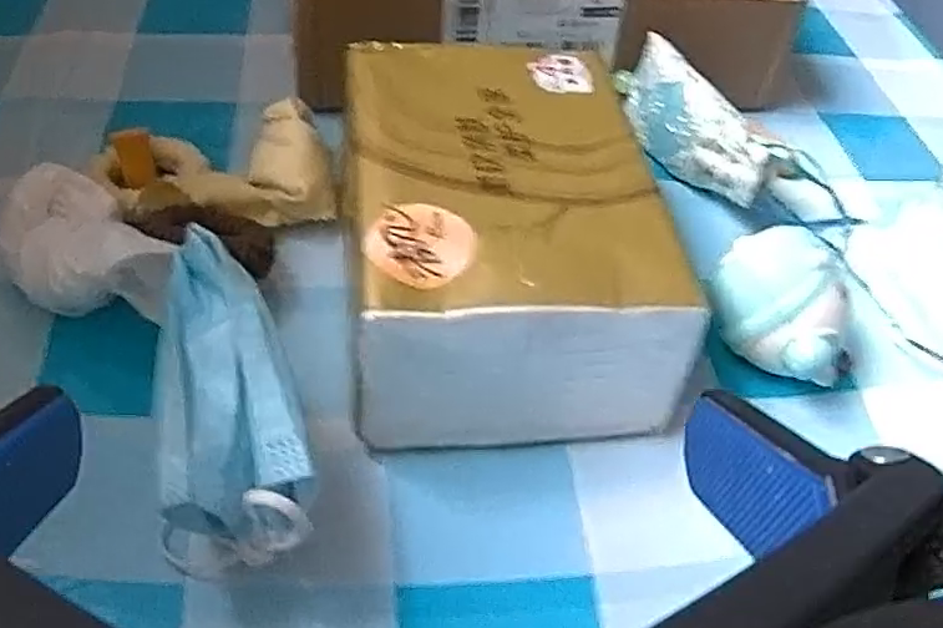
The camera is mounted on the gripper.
**Question:** Quick check: width of the tissue pack? Reply in plain English.
**Answer:** 9.4 cm or so.

**Question:** To pick up the blue face mask seen at (224,399), how wide is it across? Reply in plain English.
**Answer:** Around 3.7 cm across.

**Question:** What's the length of the vector from the blue face mask seen at (224,399) to the tissue pack seen at (530,298)? Reply in plain English.
**Answer:** It's about 8.2 cm.

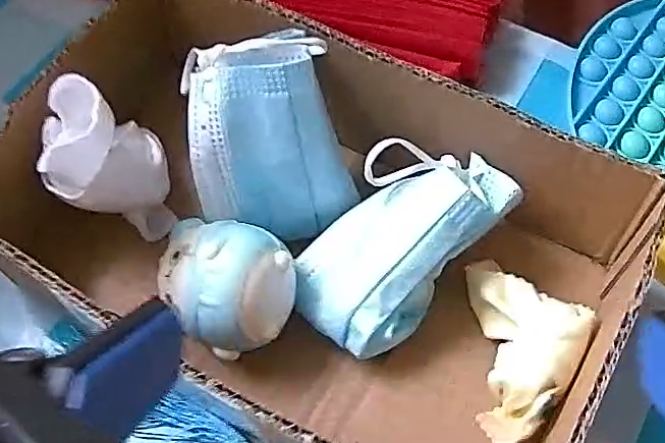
**Question:** Quick check: width of the small blue-and-white plush seen at (227,279)? Reply in plain English.
**Answer:** 5.0 cm or so.

**Question:** What's the length of the vector from the small blue-and-white plush seen at (227,279) to the cardboard box seen at (391,418)? Reply in plain English.
**Answer:** It's about 7.9 cm.

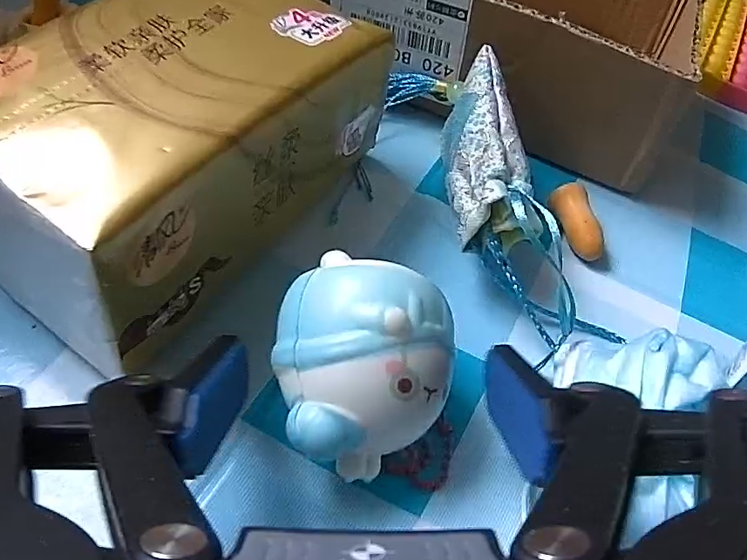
**Question:** Quick check: width of the pale blue squishy toy seen at (363,351)? Reply in plain English.
**Answer:** 4.3 cm or so.

**Question:** What's the length of the vector from the cardboard box seen at (571,32) to the pale blue squishy toy seen at (363,351)? Reply in plain English.
**Answer:** It's about 15.0 cm.

